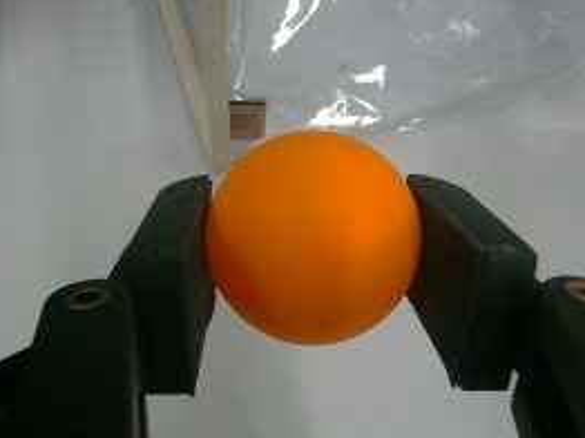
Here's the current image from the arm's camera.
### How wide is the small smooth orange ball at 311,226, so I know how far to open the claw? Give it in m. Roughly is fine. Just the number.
0.04

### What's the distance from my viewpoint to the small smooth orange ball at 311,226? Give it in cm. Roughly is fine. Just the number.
9

